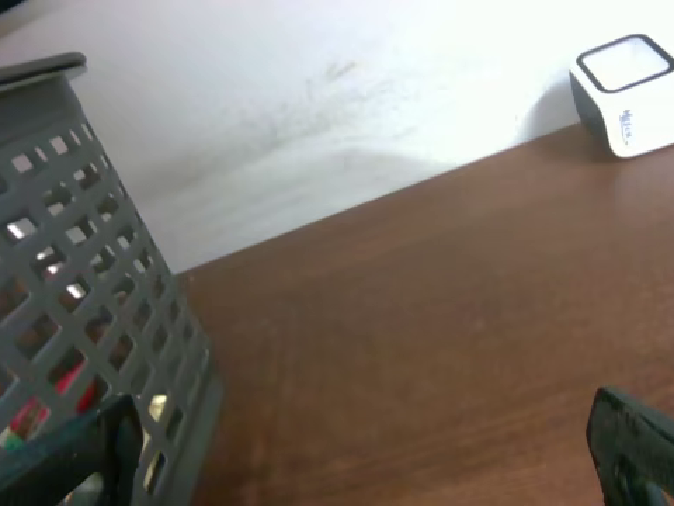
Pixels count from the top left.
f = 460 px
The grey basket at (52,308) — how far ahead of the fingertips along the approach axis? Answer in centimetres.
Approximately 12.1 cm
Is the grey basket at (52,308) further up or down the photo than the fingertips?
Up
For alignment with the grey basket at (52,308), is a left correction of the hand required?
Yes
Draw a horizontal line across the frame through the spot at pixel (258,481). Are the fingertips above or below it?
Above
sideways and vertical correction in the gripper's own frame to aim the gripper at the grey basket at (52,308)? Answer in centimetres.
15.8 cm to the left, 5.2 cm down
